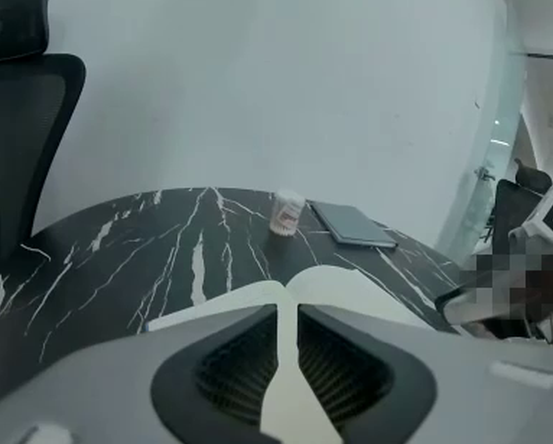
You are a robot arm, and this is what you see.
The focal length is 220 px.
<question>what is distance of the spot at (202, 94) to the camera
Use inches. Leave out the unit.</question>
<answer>19.2</answer>
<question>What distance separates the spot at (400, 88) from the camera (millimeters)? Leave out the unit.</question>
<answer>677</answer>
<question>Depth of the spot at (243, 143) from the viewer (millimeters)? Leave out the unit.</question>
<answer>580</answer>
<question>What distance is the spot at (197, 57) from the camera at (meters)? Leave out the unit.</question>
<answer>0.440</answer>
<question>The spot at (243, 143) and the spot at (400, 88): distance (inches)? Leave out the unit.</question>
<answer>25.9</answer>
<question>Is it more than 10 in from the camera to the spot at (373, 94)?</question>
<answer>yes</answer>
